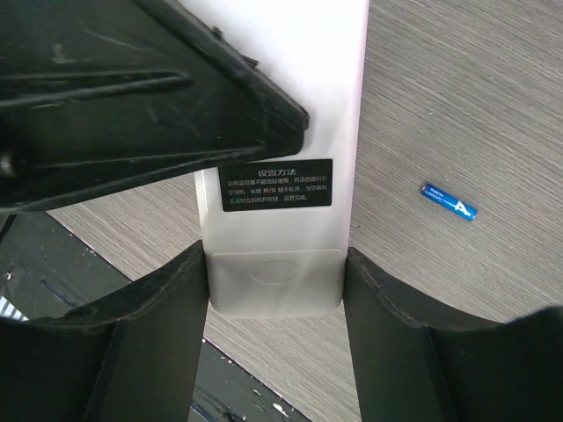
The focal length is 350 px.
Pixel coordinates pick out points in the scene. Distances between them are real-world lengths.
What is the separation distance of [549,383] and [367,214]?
0.24m

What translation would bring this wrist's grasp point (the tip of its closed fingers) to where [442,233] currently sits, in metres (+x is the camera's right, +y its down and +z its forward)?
(0.128, 0.000, 0.119)

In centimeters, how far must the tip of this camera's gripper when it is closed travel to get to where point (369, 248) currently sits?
15.0

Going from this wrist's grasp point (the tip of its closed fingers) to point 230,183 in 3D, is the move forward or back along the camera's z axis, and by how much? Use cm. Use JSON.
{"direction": "back", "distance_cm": 3.9}

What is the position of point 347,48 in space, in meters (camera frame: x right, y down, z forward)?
(0.018, -0.045, 0.094)

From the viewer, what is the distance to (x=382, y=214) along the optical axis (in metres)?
0.28

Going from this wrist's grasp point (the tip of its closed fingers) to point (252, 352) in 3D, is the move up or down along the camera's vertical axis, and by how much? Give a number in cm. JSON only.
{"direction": "down", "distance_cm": 10.8}

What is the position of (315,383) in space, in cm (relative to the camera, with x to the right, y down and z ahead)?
(2.8, 14.9, 29.5)

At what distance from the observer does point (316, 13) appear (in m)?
0.09

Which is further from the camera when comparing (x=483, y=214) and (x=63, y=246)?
(x=63, y=246)

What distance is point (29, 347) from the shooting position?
0.149 ft

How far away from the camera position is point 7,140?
0.08 meters

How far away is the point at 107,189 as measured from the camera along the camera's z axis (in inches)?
3.42

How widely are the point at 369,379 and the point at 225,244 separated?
0.06 m

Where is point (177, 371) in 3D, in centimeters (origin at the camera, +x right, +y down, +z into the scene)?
(-3.0, 4.6, 9.8)

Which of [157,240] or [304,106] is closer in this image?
[304,106]

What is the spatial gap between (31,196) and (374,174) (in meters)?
0.24

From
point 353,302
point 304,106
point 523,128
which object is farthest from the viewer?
point 523,128

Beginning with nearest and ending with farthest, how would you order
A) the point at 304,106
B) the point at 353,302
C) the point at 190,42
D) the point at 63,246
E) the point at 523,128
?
the point at 190,42, the point at 304,106, the point at 353,302, the point at 523,128, the point at 63,246

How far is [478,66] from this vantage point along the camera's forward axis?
0.26 m

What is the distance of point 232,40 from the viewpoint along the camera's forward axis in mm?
93

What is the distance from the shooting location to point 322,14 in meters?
0.09

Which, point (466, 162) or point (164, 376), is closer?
point (164, 376)

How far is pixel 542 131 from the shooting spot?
0.25 metres

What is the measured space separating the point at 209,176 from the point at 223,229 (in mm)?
19
